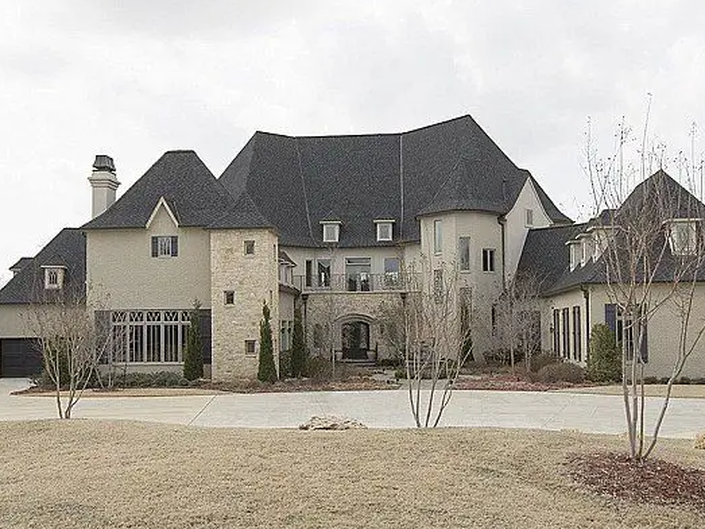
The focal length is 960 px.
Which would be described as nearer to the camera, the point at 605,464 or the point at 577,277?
the point at 605,464

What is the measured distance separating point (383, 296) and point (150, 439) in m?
32.0

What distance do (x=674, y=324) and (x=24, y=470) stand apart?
23742 mm

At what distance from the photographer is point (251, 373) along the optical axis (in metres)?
34.3

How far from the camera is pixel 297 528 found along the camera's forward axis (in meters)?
8.63

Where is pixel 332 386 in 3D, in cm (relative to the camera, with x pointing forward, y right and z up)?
(3158, -66, -400)

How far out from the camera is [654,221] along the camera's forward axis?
563 inches

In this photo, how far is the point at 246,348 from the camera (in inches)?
1356

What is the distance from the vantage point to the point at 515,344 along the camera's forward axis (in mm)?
37791

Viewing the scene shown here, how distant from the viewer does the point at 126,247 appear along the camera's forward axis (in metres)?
36.3

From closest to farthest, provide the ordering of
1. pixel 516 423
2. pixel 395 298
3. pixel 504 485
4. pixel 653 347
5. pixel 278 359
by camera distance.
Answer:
pixel 504 485 → pixel 516 423 → pixel 653 347 → pixel 278 359 → pixel 395 298

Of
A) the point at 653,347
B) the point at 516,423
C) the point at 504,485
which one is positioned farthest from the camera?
the point at 653,347

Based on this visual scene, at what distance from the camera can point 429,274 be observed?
4030cm

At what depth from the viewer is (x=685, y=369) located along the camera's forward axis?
1209 inches

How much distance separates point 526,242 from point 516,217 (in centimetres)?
122

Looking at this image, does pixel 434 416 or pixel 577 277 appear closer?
pixel 434 416

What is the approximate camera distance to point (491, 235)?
43.3 metres

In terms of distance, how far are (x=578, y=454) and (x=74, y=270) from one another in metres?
32.5

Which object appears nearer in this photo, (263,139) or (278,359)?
(278,359)

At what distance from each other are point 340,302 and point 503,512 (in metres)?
35.5

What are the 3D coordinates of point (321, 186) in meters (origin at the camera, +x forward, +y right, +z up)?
(49.32, -1.59, 3.98)

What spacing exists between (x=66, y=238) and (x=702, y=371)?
26747 millimetres

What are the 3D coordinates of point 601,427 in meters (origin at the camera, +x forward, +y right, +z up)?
(18.69, 4.88, -3.18)
